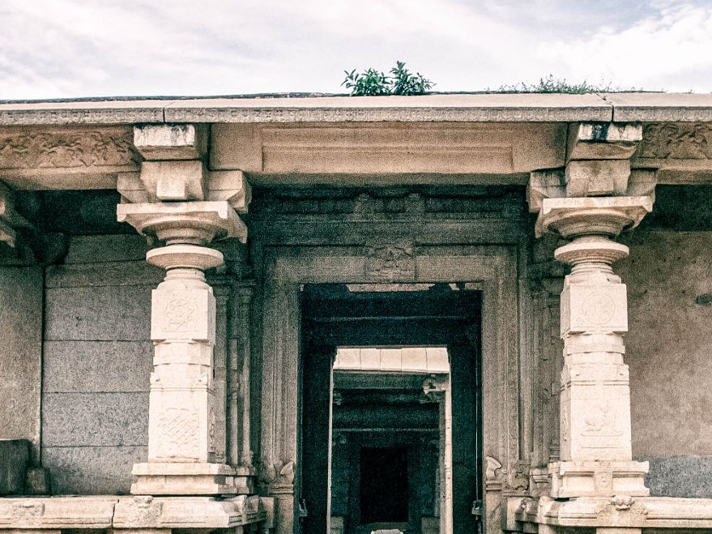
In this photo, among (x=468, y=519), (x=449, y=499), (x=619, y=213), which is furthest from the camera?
(x=449, y=499)

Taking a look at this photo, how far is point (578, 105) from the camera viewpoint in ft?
22.0

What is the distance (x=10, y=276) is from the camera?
8.72m

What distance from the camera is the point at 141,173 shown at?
715 centimetres

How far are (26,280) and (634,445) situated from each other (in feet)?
17.6

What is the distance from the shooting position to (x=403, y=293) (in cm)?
1069

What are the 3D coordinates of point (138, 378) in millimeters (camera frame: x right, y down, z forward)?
(-1851, 949, 8501)

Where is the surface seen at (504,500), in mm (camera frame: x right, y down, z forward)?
(1273, 2003, 8432)

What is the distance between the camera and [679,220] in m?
8.53

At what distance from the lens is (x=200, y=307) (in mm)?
6938

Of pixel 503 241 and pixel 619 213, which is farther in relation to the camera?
pixel 503 241

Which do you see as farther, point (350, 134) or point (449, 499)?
point (449, 499)

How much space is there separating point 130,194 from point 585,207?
3194mm

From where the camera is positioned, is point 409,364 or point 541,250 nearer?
point 541,250

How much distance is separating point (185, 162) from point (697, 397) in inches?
181

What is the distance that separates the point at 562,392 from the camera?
7.00 metres

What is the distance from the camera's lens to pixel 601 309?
672 cm

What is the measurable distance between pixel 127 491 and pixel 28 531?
1895 millimetres

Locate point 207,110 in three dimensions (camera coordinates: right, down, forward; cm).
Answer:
(-98, -102, 674)

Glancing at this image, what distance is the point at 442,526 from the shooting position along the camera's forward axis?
55.1 feet

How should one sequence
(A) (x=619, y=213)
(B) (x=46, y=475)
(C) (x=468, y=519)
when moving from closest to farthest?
1. (A) (x=619, y=213)
2. (B) (x=46, y=475)
3. (C) (x=468, y=519)

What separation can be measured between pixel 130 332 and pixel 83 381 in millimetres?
574

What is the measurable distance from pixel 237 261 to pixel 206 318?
5.61 ft
